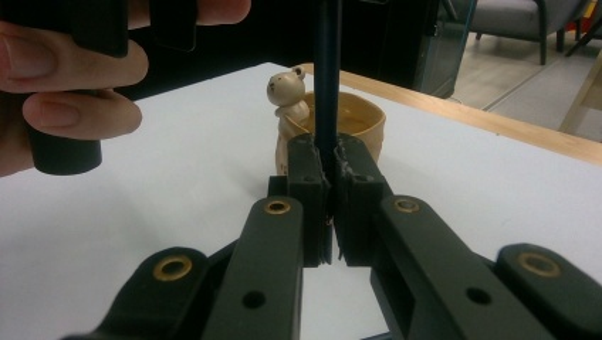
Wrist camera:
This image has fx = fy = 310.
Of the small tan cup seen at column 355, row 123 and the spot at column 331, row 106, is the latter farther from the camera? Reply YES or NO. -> NO
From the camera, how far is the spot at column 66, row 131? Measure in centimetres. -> 12.9
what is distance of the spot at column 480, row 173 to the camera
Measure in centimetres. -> 28.2
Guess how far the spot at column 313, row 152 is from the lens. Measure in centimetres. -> 9.7
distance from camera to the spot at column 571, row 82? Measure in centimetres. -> 230.3
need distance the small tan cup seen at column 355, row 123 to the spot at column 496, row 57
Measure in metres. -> 3.383
